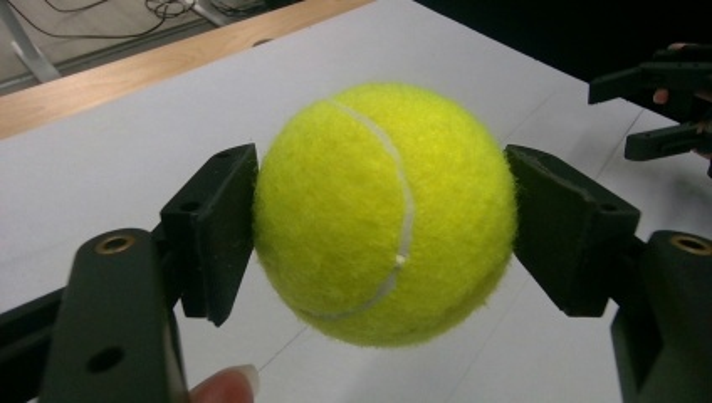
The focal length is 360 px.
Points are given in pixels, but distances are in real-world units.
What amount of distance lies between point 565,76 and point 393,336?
1.701ft

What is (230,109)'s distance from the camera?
35.8 cm

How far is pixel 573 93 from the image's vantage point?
45.8 centimetres

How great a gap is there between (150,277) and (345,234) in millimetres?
38

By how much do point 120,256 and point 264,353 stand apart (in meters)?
0.166

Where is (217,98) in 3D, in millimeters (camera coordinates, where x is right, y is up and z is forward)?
(-139, 105, 369)

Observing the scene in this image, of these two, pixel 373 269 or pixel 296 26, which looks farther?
pixel 296 26

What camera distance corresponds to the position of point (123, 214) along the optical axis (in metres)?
0.266

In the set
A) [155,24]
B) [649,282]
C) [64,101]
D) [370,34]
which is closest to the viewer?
[649,282]

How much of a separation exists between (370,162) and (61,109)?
16.91 inches

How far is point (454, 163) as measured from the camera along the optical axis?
8.3 centimetres

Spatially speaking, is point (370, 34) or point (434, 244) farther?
point (370, 34)

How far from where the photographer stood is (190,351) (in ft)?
0.687

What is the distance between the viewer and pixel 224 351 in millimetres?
212

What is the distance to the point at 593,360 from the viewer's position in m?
0.239

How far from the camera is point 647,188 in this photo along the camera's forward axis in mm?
361

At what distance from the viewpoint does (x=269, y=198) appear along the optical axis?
9.2 centimetres

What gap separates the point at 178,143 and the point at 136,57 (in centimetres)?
20.8

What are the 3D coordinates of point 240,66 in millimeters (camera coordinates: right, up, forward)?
(-128, 153, 411)

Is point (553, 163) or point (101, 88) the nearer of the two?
point (553, 163)

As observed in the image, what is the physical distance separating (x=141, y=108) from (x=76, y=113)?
0.057 meters

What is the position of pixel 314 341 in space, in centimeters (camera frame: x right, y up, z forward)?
(-2.4, -8.7, 22.3)

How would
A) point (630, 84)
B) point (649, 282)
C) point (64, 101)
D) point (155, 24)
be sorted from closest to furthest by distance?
1. point (649, 282)
2. point (630, 84)
3. point (64, 101)
4. point (155, 24)
